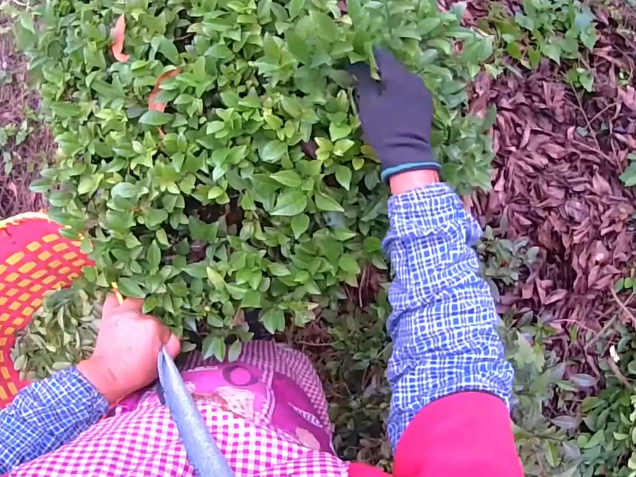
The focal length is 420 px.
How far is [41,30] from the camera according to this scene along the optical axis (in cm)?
41.6

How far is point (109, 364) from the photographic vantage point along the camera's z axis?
39.3 cm

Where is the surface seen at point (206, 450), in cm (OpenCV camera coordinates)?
(-8.2, 16.0, 27.8)

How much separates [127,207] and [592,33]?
1156 mm

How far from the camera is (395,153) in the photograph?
1.320 ft

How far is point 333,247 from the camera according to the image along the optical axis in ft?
1.635

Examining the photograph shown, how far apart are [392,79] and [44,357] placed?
0.767 metres

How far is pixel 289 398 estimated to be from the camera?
0.552 meters

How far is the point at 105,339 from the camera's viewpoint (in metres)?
0.412

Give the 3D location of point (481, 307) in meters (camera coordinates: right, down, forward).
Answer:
(0.147, 0.063, 0.354)

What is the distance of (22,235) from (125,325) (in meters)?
0.262

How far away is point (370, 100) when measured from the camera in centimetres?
40.4

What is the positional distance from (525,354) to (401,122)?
47.3 centimetres

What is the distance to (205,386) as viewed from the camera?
45.4 cm

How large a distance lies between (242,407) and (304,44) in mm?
395

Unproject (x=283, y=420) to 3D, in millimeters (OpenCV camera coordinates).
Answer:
(-38, 206, 442)

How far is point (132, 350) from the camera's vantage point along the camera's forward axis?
40.6 cm

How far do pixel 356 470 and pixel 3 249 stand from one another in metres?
0.573
